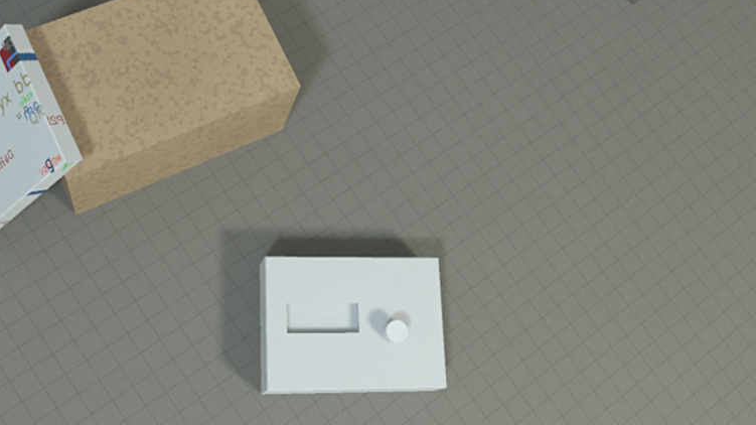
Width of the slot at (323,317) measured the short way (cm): 1.3
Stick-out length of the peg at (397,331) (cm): 0.7
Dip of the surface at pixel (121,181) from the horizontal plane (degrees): 90
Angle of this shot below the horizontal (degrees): 70
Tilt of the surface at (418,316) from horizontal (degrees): 0
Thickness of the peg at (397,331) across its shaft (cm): 0.9
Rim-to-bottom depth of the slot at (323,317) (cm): 0.4
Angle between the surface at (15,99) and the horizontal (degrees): 51
